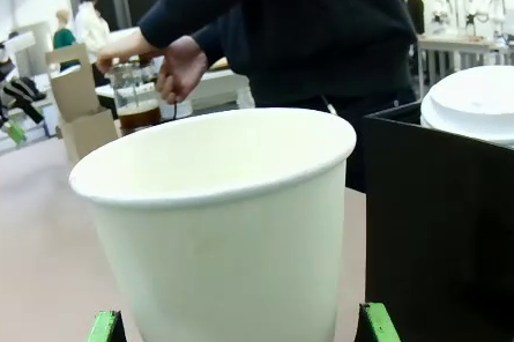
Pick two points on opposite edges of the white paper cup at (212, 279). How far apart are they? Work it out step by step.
Actual span ≈ 6.4 cm
Endpoints: (114, 269), (336, 293)
Apparent span = sqrt((336 - 114)^2 + (293 - 269)^2) = 223 px
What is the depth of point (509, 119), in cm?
16.1
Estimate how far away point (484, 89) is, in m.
0.187
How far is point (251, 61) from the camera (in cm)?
67.5
